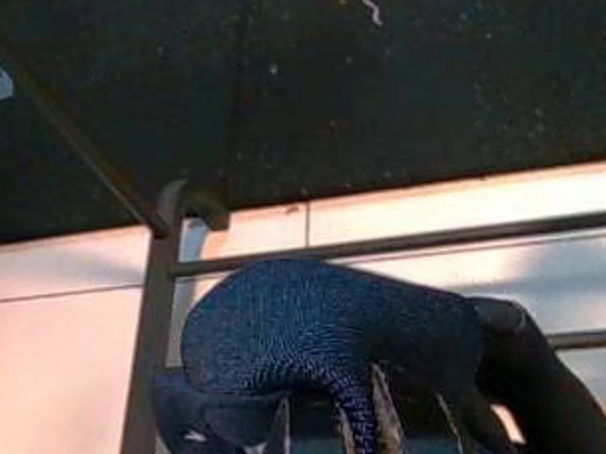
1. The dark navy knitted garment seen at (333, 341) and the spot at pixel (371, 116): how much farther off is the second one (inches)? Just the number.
32.9
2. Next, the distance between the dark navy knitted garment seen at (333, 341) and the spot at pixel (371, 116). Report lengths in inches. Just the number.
33.5
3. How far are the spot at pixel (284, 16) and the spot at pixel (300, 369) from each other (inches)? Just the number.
39.8
